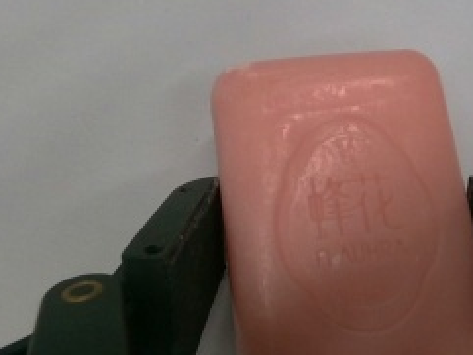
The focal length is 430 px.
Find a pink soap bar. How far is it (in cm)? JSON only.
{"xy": [366, 324], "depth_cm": 7.9}
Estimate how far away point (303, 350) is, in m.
0.08
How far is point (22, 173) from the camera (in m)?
0.11
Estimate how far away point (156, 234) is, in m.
0.07
